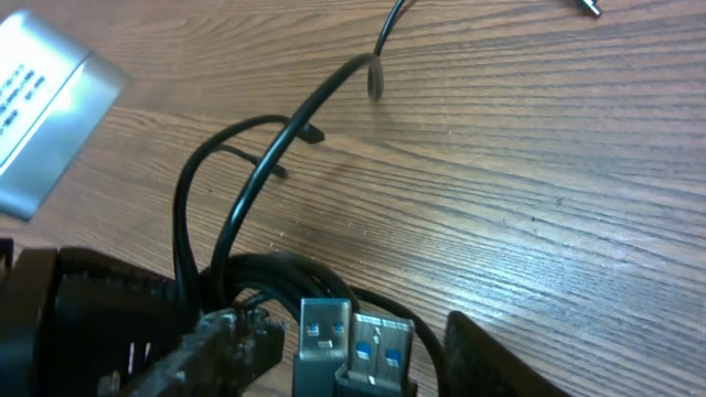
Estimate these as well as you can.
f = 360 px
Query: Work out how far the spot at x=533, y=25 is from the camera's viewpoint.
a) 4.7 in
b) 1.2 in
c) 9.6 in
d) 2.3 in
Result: c) 9.6 in
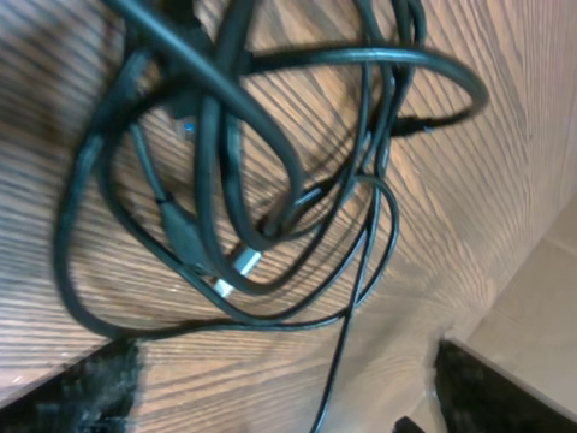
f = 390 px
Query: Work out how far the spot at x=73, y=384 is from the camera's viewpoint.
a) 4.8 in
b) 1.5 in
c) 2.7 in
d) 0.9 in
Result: c) 2.7 in
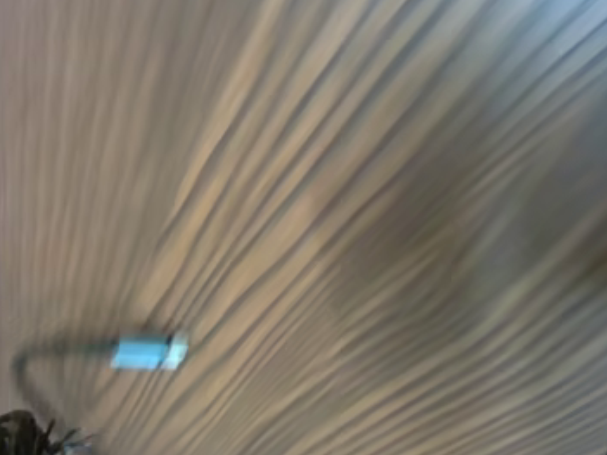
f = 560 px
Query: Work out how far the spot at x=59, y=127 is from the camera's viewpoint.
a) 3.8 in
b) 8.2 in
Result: b) 8.2 in
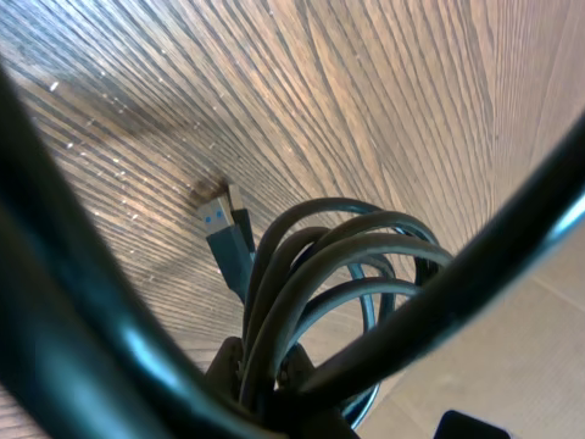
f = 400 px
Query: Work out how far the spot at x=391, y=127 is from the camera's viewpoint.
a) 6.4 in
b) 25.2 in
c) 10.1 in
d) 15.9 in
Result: c) 10.1 in
